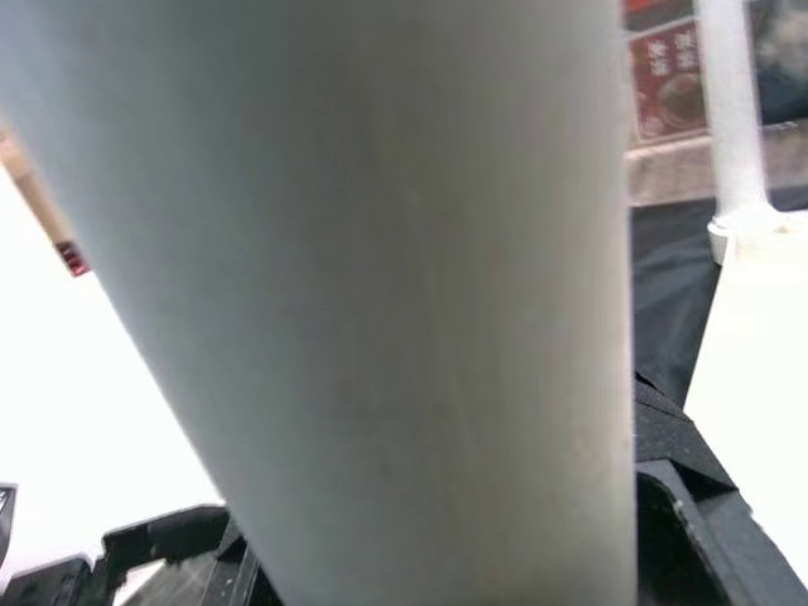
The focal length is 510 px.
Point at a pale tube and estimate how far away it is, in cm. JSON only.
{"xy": [379, 277], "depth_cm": 4.5}
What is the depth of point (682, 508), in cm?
6.3
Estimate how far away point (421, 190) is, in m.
0.043
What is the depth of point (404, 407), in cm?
5.0
